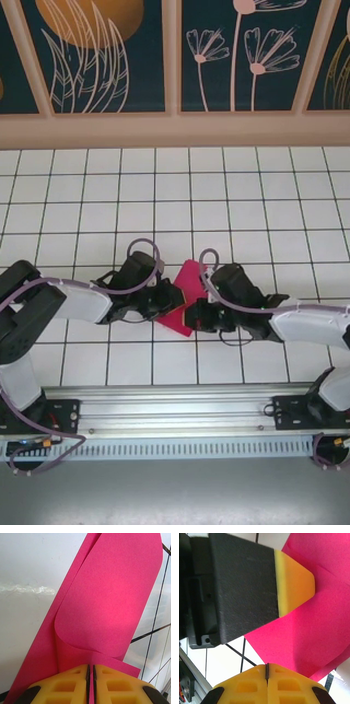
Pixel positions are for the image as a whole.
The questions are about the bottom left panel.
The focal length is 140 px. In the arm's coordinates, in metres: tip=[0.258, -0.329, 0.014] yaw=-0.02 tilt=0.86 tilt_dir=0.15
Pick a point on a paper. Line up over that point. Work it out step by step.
Paper: at (111, 597)
Going straight down, the gripper lands at: (85, 667)
Offset right in the picture ≈ 0.024 m
Offset up in the picture ≈ 0.044 m
Picture right, in the arm's axes = (cos(yaw), sin(yaw)) = (cos(-0.02), sin(-0.02)) = (1.000, -0.020)
Picture up, in the arm's axes = (-sin(yaw), cos(yaw)) = (0.020, 1.000)
Move = offset right × picture right + offset up × picture up = 0.024 × (1.000, -0.020) + 0.044 × (0.020, 1.000) = (0.025, 0.044) m
Goal = tip + move = (0.258, -0.329) + (0.025, 0.044) = (0.283, -0.285) m
Distance to move = √(0.025² + 0.044²) = 0.051 m
Lined up to begin with (within 0.02 m)? 0.051 ≥ 0.02, so no
